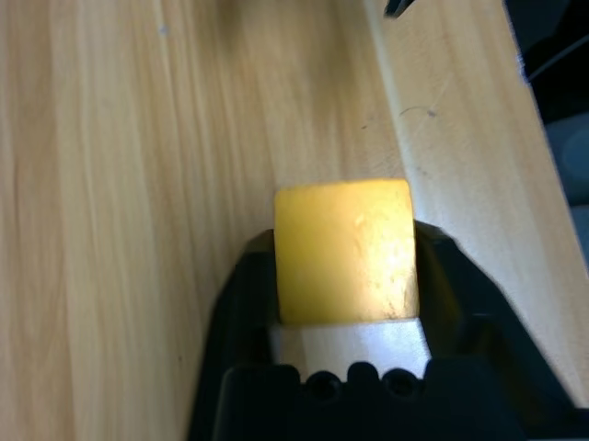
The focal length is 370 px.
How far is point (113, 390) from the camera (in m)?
0.207
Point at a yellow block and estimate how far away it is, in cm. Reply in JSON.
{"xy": [344, 239], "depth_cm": 10.2}
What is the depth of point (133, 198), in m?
0.229
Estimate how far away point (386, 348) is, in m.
0.207
